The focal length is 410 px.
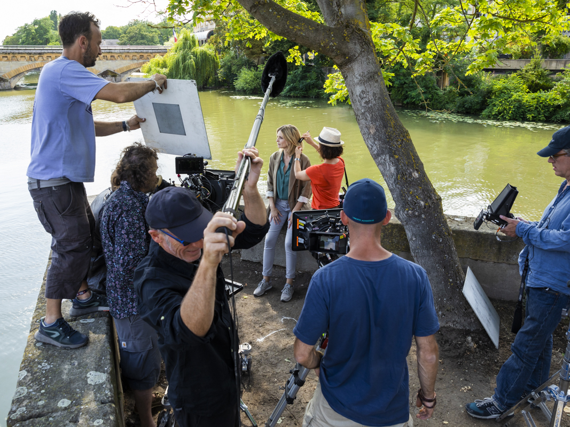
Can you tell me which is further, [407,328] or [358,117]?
[358,117]

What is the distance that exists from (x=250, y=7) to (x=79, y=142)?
172 centimetres

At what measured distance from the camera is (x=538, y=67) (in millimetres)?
21894

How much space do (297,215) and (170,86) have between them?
4.33ft

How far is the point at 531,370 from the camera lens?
2.61 m

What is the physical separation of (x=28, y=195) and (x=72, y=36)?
6.86m

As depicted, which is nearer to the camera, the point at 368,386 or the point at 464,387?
the point at 368,386

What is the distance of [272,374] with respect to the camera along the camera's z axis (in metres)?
3.27

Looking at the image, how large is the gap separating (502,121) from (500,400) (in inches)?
742

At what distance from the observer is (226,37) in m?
6.99

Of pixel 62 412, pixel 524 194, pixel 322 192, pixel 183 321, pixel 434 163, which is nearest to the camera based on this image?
pixel 183 321

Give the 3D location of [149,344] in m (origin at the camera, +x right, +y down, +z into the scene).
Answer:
(-0.81, 0.78, 2.48)

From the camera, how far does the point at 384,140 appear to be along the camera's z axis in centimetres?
338

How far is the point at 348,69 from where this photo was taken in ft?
11.1

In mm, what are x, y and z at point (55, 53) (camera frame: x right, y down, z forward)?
(-23379, -16331, 42607)

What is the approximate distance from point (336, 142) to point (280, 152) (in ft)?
2.28

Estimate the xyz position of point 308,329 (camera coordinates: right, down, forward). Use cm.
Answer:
(10, 47, 167)

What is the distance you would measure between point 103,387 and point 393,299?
1621 mm

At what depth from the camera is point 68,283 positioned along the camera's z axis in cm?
253

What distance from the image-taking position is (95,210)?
2.89 m

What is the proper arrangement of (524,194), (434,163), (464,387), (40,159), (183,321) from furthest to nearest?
(434,163)
(524,194)
(464,387)
(40,159)
(183,321)

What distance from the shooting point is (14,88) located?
1546 inches

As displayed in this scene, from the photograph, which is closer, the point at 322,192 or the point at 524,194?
the point at 322,192
